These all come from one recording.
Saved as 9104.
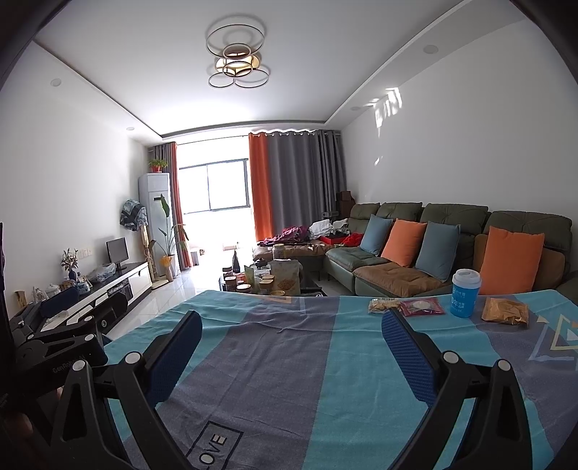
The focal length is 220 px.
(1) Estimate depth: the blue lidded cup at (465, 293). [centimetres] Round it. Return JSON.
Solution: {"estimate_cm": 28}
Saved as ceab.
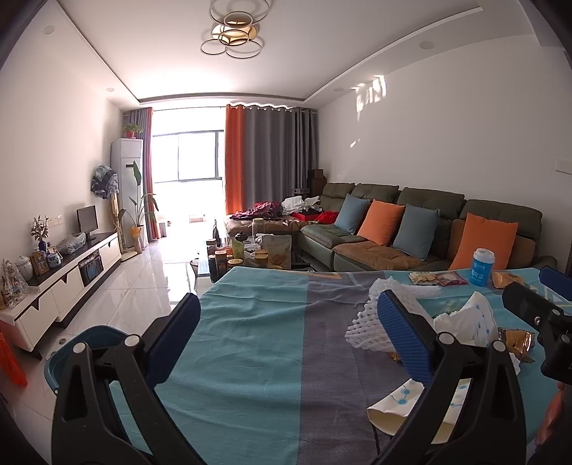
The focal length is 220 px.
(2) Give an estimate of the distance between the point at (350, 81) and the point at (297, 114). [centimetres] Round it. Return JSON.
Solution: {"estimate_cm": 140}
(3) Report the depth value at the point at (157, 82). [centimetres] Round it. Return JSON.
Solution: {"estimate_cm": 202}
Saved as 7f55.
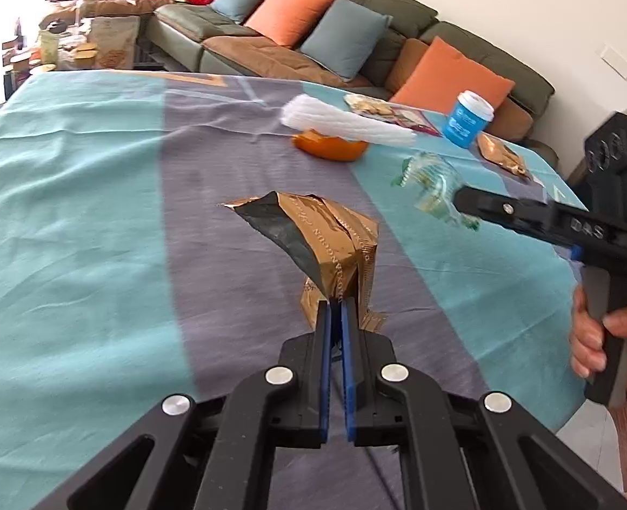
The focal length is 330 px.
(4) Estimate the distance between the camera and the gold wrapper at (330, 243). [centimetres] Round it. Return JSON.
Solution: {"estimate_cm": 13}
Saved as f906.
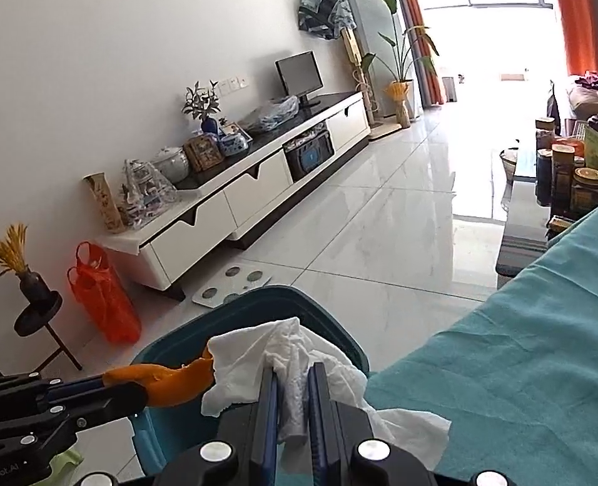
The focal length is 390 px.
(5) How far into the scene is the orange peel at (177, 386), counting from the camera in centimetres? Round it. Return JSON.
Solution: {"estimate_cm": 18}
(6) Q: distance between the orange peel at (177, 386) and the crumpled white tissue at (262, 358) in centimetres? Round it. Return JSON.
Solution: {"estimate_cm": 8}
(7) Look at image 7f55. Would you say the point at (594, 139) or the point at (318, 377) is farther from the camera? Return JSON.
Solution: {"estimate": "point at (594, 139)"}
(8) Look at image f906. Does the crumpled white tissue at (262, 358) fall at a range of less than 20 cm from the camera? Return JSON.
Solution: {"estimate": true}
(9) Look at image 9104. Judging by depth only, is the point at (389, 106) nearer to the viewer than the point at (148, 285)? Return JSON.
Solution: {"estimate": true}
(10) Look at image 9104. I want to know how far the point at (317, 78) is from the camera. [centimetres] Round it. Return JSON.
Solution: {"estimate_cm": 192}
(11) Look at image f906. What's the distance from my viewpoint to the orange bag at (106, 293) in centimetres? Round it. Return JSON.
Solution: {"estimate_cm": 136}
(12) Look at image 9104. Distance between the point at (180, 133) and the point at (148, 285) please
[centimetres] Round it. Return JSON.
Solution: {"estimate_cm": 240}
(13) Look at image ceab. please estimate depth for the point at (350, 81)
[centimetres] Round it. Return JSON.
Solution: {"estimate_cm": 232}
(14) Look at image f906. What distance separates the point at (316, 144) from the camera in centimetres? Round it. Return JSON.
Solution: {"estimate_cm": 225}
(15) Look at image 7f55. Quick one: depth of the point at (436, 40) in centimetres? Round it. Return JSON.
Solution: {"estimate_cm": 115}
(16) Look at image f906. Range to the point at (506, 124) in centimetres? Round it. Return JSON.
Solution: {"estimate_cm": 255}
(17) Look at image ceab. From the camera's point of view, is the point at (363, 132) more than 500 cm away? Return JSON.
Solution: {"estimate": false}
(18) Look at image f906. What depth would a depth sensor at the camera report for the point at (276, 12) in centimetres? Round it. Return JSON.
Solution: {"estimate_cm": 237}
